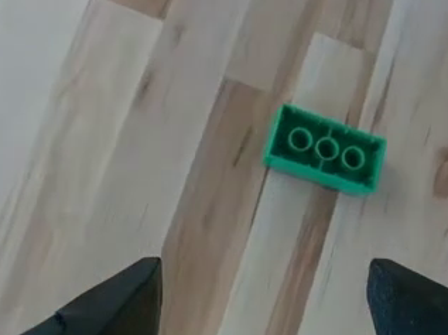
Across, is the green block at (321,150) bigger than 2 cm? Yes
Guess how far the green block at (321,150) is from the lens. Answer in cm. 26.3 cm
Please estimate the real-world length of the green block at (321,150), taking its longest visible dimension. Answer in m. 0.066 m
